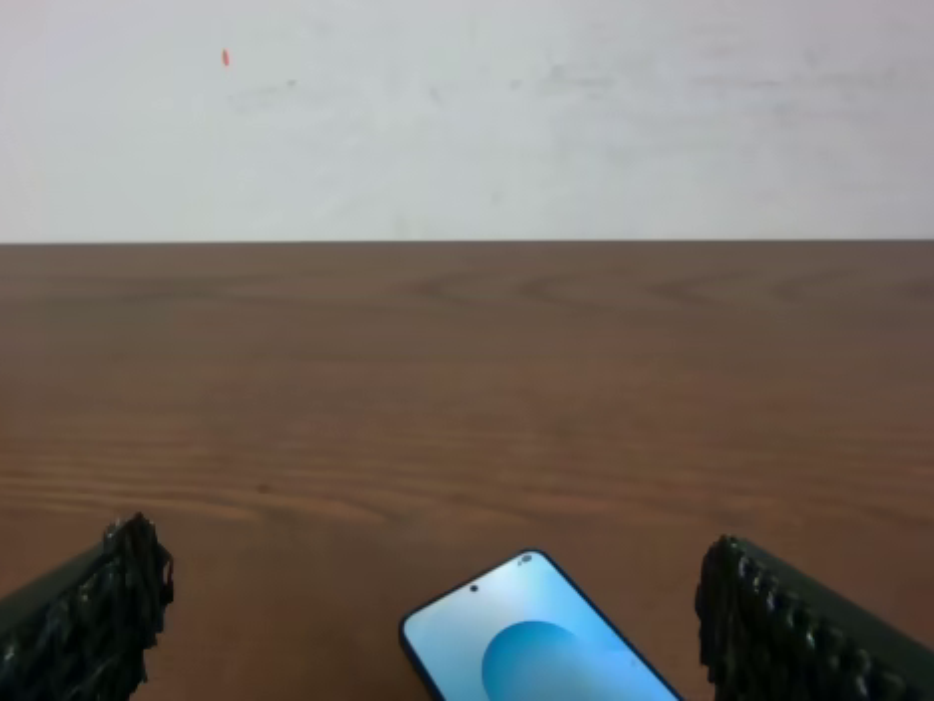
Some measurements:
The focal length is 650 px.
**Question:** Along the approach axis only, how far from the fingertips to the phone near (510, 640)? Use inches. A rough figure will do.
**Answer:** 4 inches.

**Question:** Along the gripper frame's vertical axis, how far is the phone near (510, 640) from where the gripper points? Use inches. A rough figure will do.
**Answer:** 6 inches down.

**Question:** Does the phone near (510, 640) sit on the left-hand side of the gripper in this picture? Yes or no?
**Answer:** No.

